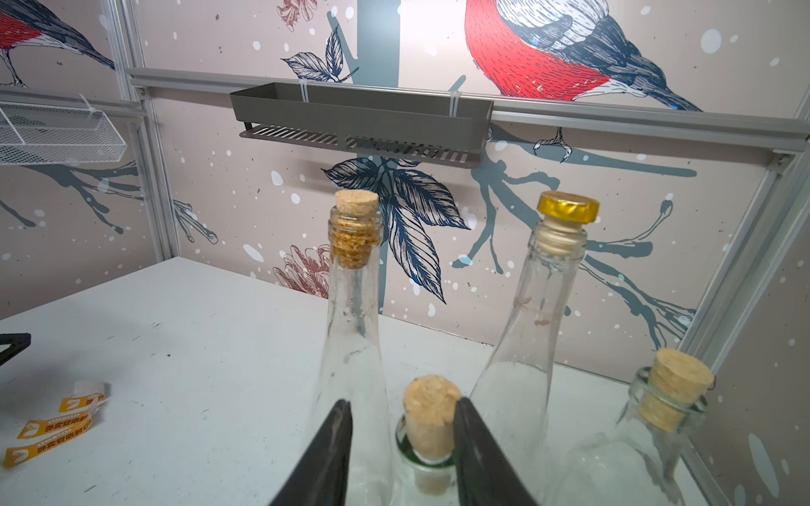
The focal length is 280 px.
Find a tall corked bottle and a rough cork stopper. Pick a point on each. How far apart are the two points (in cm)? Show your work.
Tall corked bottle: pixel (350, 378), depth ≈ 16.7 cm
Rough cork stopper: pixel (352, 224), depth ≈ 14.0 cm
Gap across the image ≈ 8.2 cm
Depth gap = 16.7 − 14.0 = 2.7 cm
Straight-line distance = √(gap across the image² + depth gap²) = √(8.2² + 2.7²) = 8.6 cm
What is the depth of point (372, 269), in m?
0.153
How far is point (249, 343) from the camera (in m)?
0.514
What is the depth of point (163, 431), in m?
0.360
